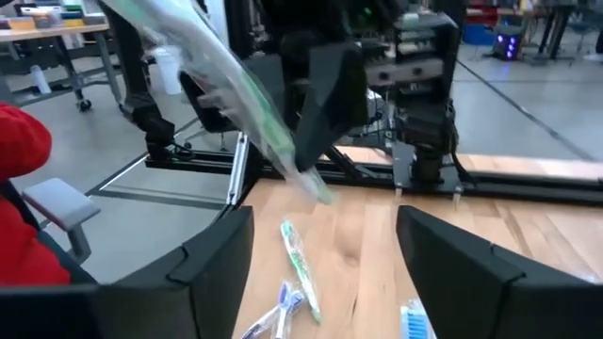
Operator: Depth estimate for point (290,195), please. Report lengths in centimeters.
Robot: 61.1 centimeters
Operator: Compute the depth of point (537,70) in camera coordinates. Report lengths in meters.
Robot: 4.828 meters
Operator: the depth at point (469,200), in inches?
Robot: 22.5 inches
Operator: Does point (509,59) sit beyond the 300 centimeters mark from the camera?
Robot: yes
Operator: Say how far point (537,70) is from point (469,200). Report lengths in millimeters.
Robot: 5721 millimeters
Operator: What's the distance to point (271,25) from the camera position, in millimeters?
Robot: 218 millimeters
